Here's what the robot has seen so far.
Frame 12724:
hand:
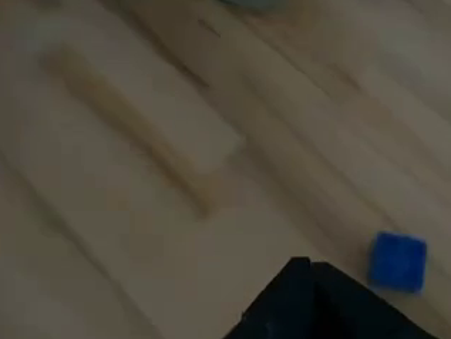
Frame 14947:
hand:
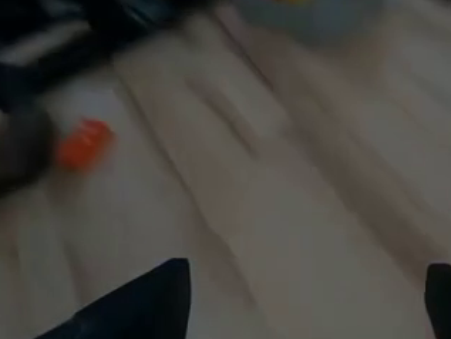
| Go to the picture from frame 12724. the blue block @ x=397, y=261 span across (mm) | 36 |
